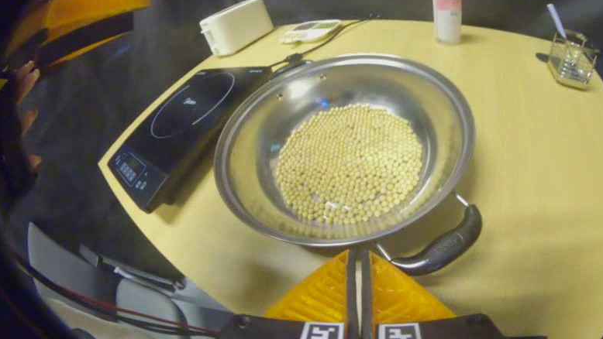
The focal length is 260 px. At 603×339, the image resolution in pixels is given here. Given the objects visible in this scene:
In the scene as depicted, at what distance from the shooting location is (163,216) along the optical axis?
1.122ft

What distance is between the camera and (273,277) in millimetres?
233

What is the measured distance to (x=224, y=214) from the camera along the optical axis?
0.999ft

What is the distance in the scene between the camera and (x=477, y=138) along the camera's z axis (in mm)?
250

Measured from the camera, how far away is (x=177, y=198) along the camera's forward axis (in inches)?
13.89

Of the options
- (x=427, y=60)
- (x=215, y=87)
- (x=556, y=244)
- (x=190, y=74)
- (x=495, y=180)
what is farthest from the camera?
(x=190, y=74)

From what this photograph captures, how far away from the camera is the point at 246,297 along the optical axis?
0.226 meters

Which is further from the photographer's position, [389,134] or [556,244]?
[389,134]

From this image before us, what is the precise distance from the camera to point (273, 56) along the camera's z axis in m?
0.583

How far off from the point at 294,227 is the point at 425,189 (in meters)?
0.134

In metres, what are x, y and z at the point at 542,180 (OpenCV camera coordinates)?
(0.265, 0.021, 0.180)

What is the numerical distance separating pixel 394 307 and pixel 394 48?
21.11 inches

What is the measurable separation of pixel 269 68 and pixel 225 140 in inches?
8.70

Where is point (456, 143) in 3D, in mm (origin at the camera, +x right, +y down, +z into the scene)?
(150, -28, 208)

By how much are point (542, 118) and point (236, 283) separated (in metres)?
0.470

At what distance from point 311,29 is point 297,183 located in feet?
1.854

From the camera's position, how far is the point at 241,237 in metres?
0.276

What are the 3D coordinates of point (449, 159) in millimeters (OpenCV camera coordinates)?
(142, -9, 209)

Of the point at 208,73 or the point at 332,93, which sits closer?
the point at 332,93

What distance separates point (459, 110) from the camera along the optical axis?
21.0 centimetres

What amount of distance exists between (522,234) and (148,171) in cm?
50.0

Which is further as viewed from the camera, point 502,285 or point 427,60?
point 427,60

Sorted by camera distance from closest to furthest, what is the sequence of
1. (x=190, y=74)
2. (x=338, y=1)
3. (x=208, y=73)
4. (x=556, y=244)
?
(x=556, y=244), (x=208, y=73), (x=338, y=1), (x=190, y=74)
